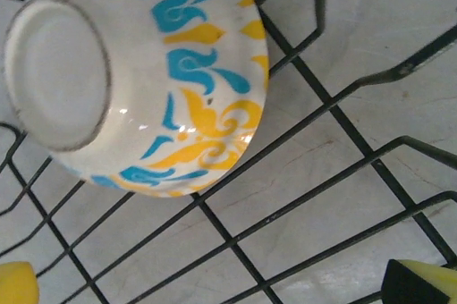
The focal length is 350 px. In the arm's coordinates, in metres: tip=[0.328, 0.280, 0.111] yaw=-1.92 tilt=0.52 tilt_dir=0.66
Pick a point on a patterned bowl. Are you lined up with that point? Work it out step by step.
Patterned bowl: pixel (136, 66)
Where the gripper would land: (291, 182)
Offset right in the image: about -0.032 m
Offset up in the image: about 0.056 m
Image right, in the arm's axes = (cos(yaw), sin(yaw)) = (cos(-1.92), sin(-1.92)) = (-0.342, -0.940)
Image up, in the arm's axes = (-sin(yaw), cos(yaw)) = (0.940, -0.342)
Move = offset right * image right + offset up * image up = -0.032 * (-0.342, -0.940) + 0.056 * (0.940, -0.342) = (0.064, 0.011) m
Goal = tip + move = (0.328, 0.280) + (0.064, 0.011) = (0.392, 0.291) m
Length of the move = sqrt(0.064^2 + 0.011^2) = 0.065 m
Lined up (within 0.02 m)? 0.065 >= 0.02, so no
